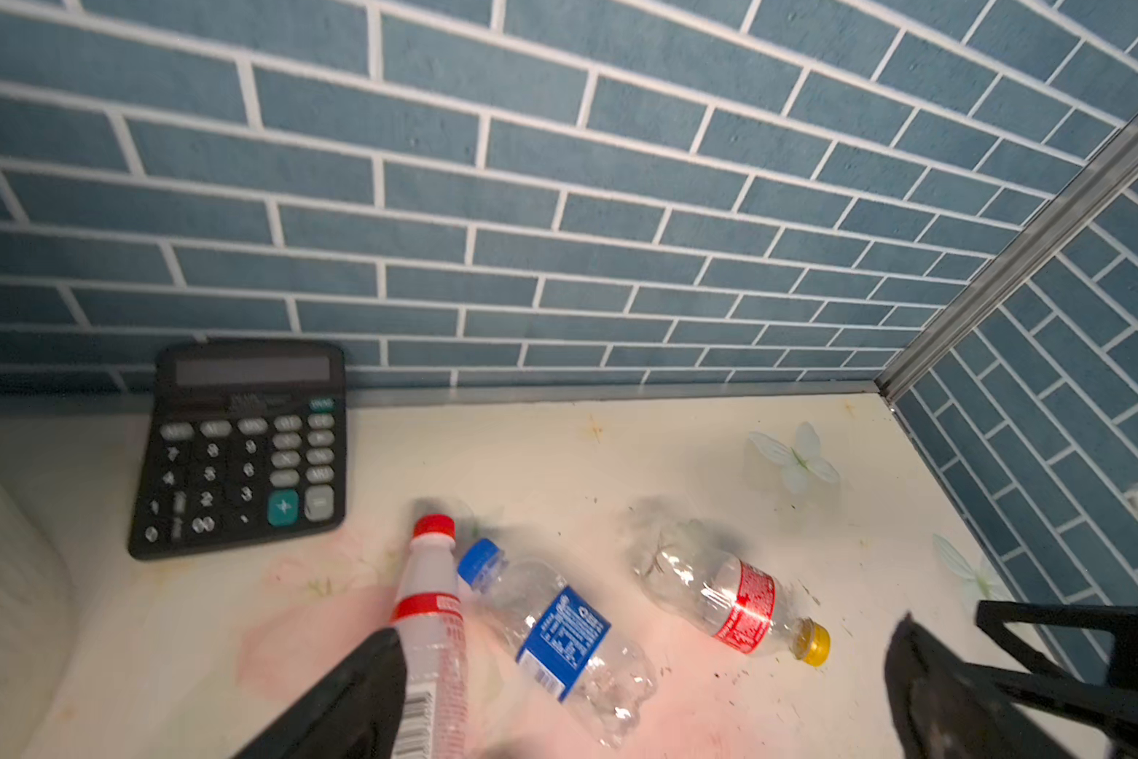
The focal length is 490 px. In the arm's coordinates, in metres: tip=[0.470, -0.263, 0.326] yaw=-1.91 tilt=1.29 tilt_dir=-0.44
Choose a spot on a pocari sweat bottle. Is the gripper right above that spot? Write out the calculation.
Pocari sweat bottle: at (581, 660)
Going straight down, the gripper lands: below the picture
Error right in the picture ≈ 0.052 m
Error up in the picture ≈ 0.073 m
Picture right, in the arm's axes = (cos(yaw), sin(yaw)) = (cos(-1.91), sin(-1.91)) = (-0.333, -0.943)
Picture up, in the arm's axes = (-sin(yaw), cos(yaw)) = (0.943, -0.333)
Move = error right × picture right + error up × picture up = 0.052 × (-0.333, -0.943) + 0.073 × (0.943, -0.333) = (0.052, -0.073) m
Target = tip + move = (0.470, -0.263) + (0.052, -0.073) = (0.522, -0.336) m
Length of the move = √(0.052² + (-0.073)²) = 0.090 m
Lined up (within 0.02 m)? 0.090 ≥ 0.02, so no
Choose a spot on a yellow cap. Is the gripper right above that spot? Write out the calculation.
Yellow cap: at (819, 639)
Going straight down, the gripper lands: below the picture
Error right in the picture ≈ 0.254 m
Error up in the picture ≈ 0.110 m
Picture right, in the arm's axes = (cos(yaw), sin(yaw)) = (cos(-1.91), sin(-1.91)) = (-0.333, -0.943)
Picture up, in the arm's axes = (-sin(yaw), cos(yaw)) = (0.943, -0.333)
Move = error right × picture right + error up × picture up = 0.254 × (-0.333, -0.943) + 0.110 × (0.943, -0.333) = (0.019, -0.276) m
Target = tip + move = (0.470, -0.263) + (0.019, -0.276) = (0.489, -0.539) m
Length of the move = √(0.019² + (-0.276)²) = 0.277 m
Lined up (within 0.02 m)? 0.277 ≥ 0.02, so no
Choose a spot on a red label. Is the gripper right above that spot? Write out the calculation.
Red label: at (746, 626)
Going straight down, the gripper lands: below the picture
Error right in the picture ≈ 0.182 m
Error up in the picture ≈ 0.109 m
Picture right, in the arm's axes = (cos(yaw), sin(yaw)) = (cos(-1.91), sin(-1.91)) = (-0.333, -0.943)
Picture up, in the arm's axes = (-sin(yaw), cos(yaw)) = (0.943, -0.333)
Move = error right × picture right + error up × picture up = 0.182 × (-0.333, -0.943) + 0.109 × (0.943, -0.333) = (0.042, -0.208) m
Target = tip + move = (0.470, -0.263) + (0.042, -0.208) = (0.512, -0.471) m
Length of the move = √(0.042² + (-0.208)²) = 0.212 m
Lined up (within 0.02 m)? 0.212 ≥ 0.02, so no
